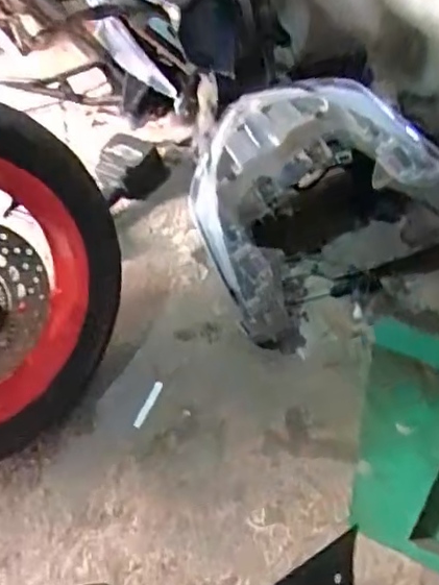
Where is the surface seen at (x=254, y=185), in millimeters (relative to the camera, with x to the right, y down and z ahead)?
(57, -170, 999)

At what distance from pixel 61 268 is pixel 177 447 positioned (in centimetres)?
31.7

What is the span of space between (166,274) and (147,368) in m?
0.185

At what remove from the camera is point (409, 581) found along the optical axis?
0.775m

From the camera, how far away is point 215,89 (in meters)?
1.094

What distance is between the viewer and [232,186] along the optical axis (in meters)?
0.994

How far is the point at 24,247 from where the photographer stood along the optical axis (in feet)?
2.743

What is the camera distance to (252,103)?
103.4 cm

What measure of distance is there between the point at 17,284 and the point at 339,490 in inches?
20.00

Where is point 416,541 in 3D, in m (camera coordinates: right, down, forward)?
(0.183, 0.232, 0.574)

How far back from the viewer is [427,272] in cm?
104.8

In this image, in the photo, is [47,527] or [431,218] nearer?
[47,527]

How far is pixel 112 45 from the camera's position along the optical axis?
118.8 cm

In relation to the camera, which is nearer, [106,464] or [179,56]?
[106,464]

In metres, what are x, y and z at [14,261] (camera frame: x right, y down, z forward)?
(-0.263, -0.040, 0.827)

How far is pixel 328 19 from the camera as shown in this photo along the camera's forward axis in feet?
4.052

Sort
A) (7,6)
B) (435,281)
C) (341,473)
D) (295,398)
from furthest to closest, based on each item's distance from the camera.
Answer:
(7,6), (435,281), (295,398), (341,473)

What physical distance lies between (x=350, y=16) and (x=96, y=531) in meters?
1.021

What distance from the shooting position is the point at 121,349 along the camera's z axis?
1.041 meters

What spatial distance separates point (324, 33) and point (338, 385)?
735 millimetres

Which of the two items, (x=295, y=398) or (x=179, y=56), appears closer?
(x=295, y=398)

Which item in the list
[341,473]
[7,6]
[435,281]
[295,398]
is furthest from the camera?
[7,6]

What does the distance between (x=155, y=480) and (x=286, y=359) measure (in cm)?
26.7
